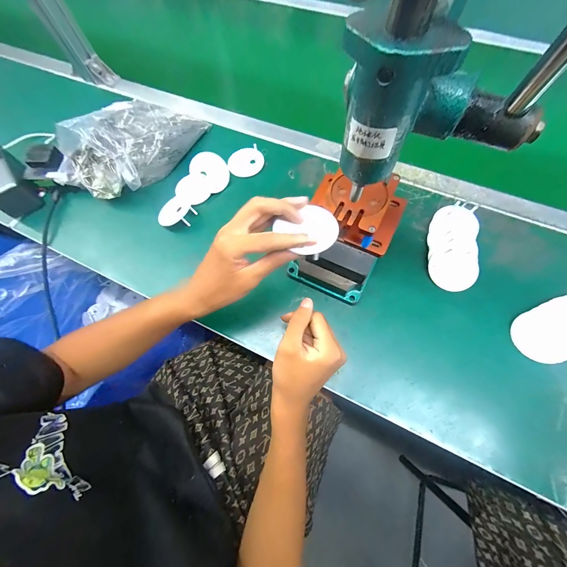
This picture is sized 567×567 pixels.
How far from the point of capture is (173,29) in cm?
79.5

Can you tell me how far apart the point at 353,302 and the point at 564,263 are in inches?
11.59

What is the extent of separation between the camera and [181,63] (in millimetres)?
842

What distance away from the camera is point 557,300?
33.7 cm

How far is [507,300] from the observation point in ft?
1.135

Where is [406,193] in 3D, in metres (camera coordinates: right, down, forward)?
(0.199, -0.147, 0.424)

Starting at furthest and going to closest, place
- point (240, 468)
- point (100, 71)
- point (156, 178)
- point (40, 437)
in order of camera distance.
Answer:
point (100, 71) > point (156, 178) > point (240, 468) > point (40, 437)

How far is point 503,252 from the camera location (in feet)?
1.226

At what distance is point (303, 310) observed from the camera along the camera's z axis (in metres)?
0.285

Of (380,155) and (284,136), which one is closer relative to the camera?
(380,155)

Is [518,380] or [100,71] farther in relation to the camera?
[100,71]

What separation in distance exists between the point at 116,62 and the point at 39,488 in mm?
1154

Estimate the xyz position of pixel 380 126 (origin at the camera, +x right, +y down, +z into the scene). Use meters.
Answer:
(0.064, -0.104, 0.172)

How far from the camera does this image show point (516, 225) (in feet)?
1.275

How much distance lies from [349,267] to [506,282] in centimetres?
22.6

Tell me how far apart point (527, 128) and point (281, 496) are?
0.402 m

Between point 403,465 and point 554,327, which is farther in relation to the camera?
point 403,465

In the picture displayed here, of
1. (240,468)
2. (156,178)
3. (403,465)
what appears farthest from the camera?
(403,465)

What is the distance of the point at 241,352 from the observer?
0.513 m

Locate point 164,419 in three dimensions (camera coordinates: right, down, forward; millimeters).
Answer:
(-172, 197, 378)

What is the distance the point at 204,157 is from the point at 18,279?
22.15 inches

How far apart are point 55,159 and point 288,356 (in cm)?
50.2

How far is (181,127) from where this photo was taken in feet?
1.505
